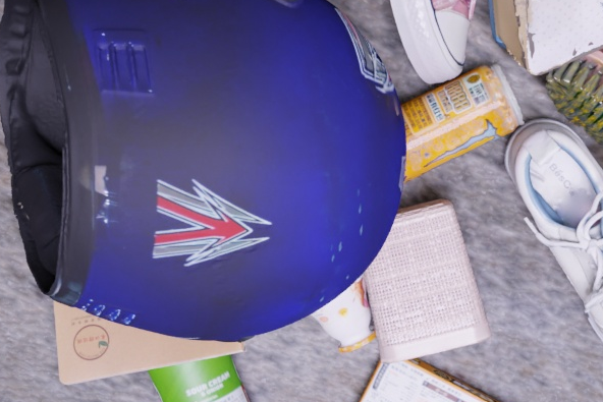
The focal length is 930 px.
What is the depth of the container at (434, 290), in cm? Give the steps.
Endpoints: (403, 208), (439, 352)
Physical size: about 12.0 cm
Apparent size = sqrt((439 - 403)^2 + (352 - 208)^2) = 148 px
Distance = focal length * physical size / apparent size = 930 * 12.0 / 148 = 75.4 cm
